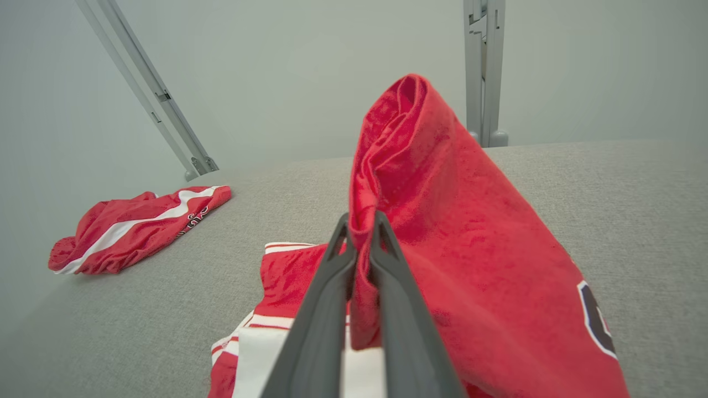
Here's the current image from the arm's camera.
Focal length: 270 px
Which is the more faraway one, the point at (137, 203) or the point at (505, 108)?
the point at (505, 108)
what is distance of the point at (70, 371) to the camera
Round it. Write numbers in words.
ten inches
Let me know the depth of the point at (634, 190). Round it. Write numbers in words.
ten inches
